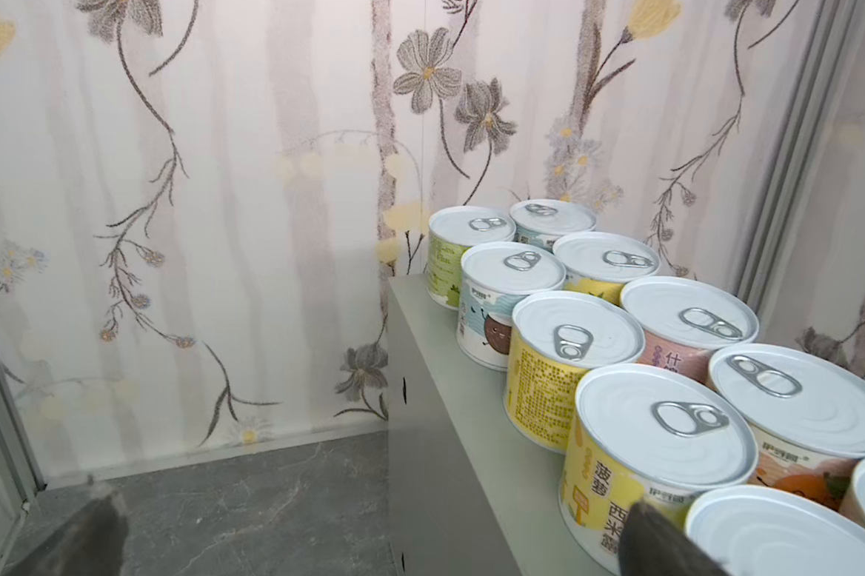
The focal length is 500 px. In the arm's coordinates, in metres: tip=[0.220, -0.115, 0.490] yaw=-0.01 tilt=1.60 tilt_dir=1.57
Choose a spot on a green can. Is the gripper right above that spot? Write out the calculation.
Green can: pixel (464, 227)
Going straight down, the gripper lands: below the picture
Error right in the picture ≈ 0.086 m
Error up in the picture ≈ 0.328 m
Picture right, in the arm's axes = (cos(yaw), sin(yaw)) = (cos(-0.01), sin(-0.01)) = (1.000, -0.010)
Picture up, in the arm's axes = (-sin(yaw), cos(yaw)) = (0.010, 1.000)
Move = error right × picture right + error up × picture up = 0.086 × (1.000, -0.010) + 0.328 × (0.010, 1.000) = (0.089, 0.327) m
New position = tip + move = (0.220, -0.115) + (0.089, 0.327) = (0.309, 0.212) m
Distance to move = √(0.089² + 0.327²) = 0.339 m
Lined up (within 0.02 m)? 0.339 ≥ 0.02, so no
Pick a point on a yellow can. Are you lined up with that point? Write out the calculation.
Yellow can: pixel (572, 335)
Going straight down, the gripper lands: below the picture
Error right in the picture ≈ 0.122 m
Error up in the picture ≈ 0.180 m
Picture right, in the arm's axes = (cos(yaw), sin(yaw)) = (cos(-0.01), sin(-0.01)) = (1.000, -0.010)
Picture up, in the arm's axes = (-sin(yaw), cos(yaw)) = (0.010, 1.000)
Move = error right × picture right + error up × picture up = 0.122 × (1.000, -0.010) + 0.180 × (0.010, 1.000) = (0.124, 0.179) m
New position = tip + move = (0.220, -0.115) + (0.124, 0.179) = (0.344, 0.064) m
Distance to move = √(0.124² + 0.179²) = 0.218 m
Lined up (within 0.02 m)? 0.218 ≥ 0.02, so no
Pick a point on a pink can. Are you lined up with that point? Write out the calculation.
Pink can: pixel (691, 316)
Going straight down, the gripper lands: below the picture
Error right in the picture ≈ 0.202 m
Error up in the picture ≈ 0.195 m
Picture right, in the arm's axes = (cos(yaw), sin(yaw)) = (cos(-0.01), sin(-0.01)) = (1.000, -0.010)
Picture up, in the arm's axes = (-sin(yaw), cos(yaw)) = (0.010, 1.000)
Move = error right × picture right + error up × picture up = 0.202 × (1.000, -0.010) + 0.195 × (0.010, 1.000) = (0.204, 0.193) m
New position = tip + move = (0.220, -0.115) + (0.204, 0.193) = (0.424, 0.078) m
Distance to move = √(0.204² + 0.193²) = 0.281 m
Lined up (within 0.02 m)? 0.281 ≥ 0.02, so no
